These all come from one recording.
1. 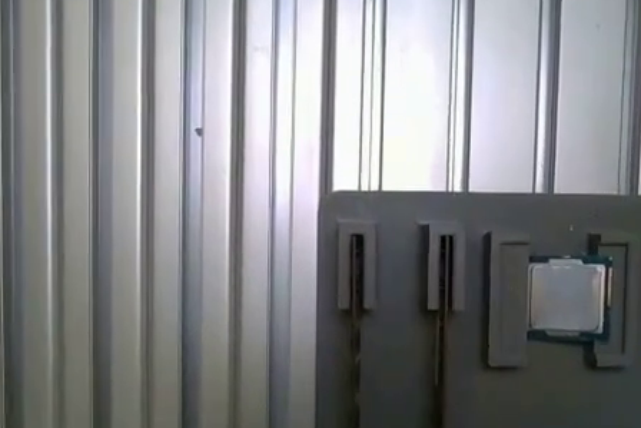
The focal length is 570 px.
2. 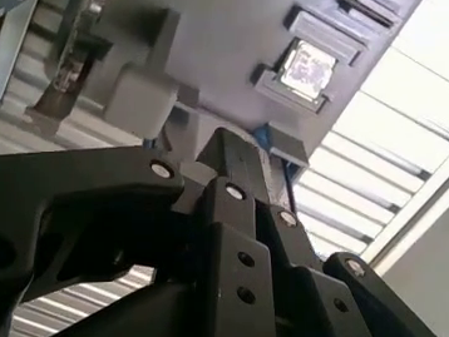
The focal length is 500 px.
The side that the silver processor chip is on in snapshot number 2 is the right.
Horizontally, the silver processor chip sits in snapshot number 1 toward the right.
